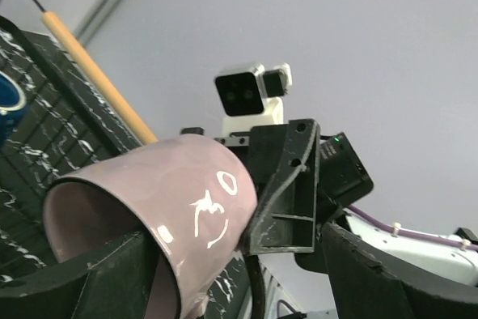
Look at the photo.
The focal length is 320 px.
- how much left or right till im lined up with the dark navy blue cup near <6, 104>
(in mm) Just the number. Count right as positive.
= -279
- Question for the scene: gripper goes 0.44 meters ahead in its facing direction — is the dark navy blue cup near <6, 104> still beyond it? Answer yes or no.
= No.
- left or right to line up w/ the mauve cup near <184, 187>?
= left
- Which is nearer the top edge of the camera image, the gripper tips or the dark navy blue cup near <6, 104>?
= The dark navy blue cup near <6, 104>.
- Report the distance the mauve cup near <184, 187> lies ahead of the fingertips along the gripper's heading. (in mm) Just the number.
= 12
